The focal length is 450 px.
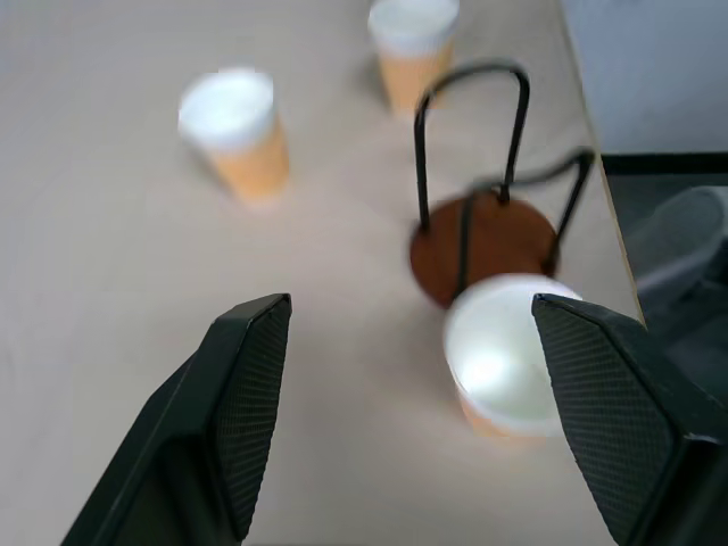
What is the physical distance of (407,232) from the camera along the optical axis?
0.343m

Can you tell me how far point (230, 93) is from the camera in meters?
0.350

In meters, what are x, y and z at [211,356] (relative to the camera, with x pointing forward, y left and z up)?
(0.071, 0.024, -0.013)

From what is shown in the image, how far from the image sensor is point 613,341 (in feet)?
0.242

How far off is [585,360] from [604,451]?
0.016 m

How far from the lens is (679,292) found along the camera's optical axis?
50.5 cm

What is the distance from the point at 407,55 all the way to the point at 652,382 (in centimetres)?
33.8

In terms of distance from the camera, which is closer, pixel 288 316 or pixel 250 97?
pixel 288 316

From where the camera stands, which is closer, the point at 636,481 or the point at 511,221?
the point at 636,481

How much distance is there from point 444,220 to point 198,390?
28.7 cm

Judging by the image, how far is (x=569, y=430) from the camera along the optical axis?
89 mm

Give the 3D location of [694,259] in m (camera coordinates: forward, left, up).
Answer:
(0.453, -0.338, 0.016)

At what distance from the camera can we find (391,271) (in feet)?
1.076

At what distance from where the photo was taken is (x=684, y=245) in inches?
18.07

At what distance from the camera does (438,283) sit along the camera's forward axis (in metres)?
0.308

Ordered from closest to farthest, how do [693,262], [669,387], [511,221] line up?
[669,387], [511,221], [693,262]

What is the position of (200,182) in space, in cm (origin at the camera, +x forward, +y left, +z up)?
(40.3, 14.7, 8.4)

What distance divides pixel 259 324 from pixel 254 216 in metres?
0.307

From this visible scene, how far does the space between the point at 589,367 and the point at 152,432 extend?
0.238 ft

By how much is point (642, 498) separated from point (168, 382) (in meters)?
0.073

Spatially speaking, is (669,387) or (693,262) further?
(693,262)

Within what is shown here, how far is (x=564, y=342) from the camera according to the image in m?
0.092

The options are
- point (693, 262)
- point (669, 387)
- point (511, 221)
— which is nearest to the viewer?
point (669, 387)
